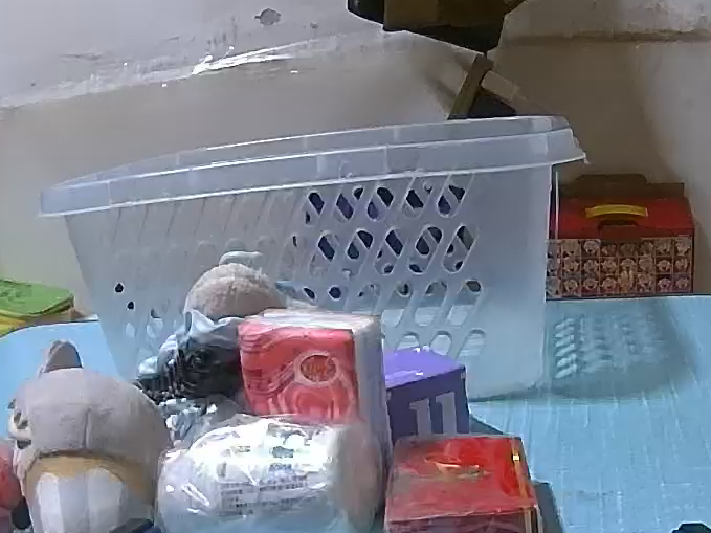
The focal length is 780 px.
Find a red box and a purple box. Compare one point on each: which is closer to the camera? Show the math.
Red box: pixel (459, 496), depth ≈ 24.2 cm
Purple box: pixel (424, 383), depth ≈ 30.8 cm
Compare the depths: 24.2 < 30.8
Closer to the camera: red box
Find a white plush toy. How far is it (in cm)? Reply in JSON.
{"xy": [87, 436], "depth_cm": 23.7}
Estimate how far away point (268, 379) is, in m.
0.28
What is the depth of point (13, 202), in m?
1.23
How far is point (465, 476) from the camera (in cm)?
25.6
